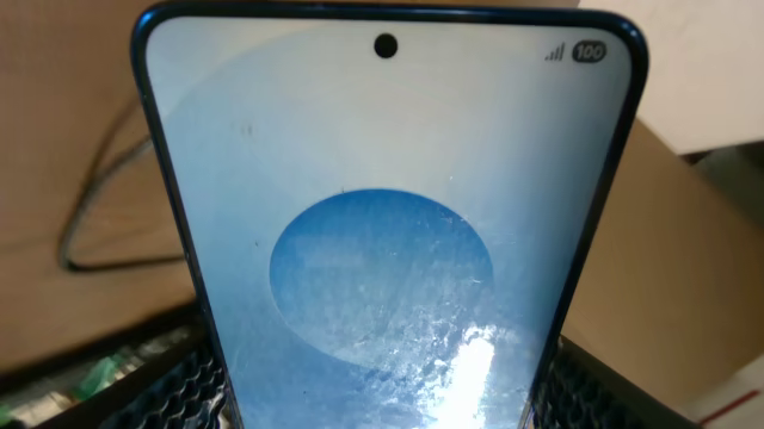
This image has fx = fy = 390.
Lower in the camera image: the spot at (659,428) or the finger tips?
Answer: The spot at (659,428).
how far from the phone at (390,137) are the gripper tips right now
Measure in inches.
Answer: ~2.2 inches.
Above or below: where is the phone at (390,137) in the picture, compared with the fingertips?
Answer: Above.
